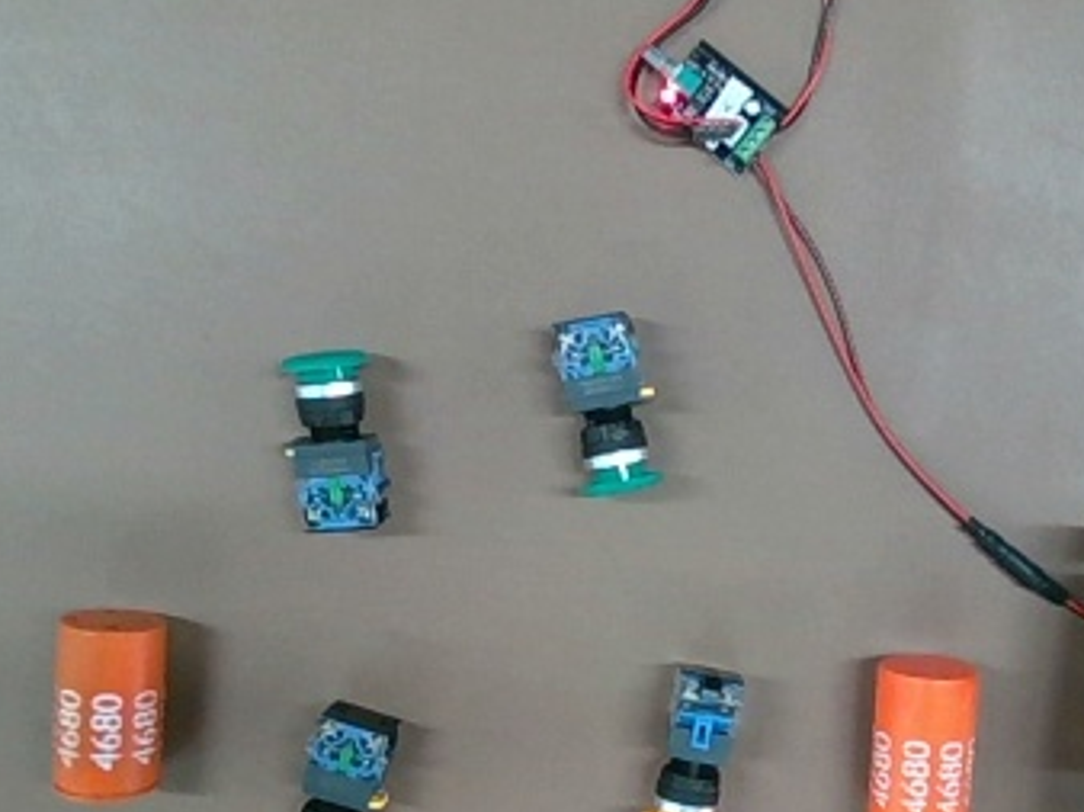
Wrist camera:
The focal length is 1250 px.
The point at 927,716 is 1.7 inches above the table.
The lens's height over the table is 22.6 inches.
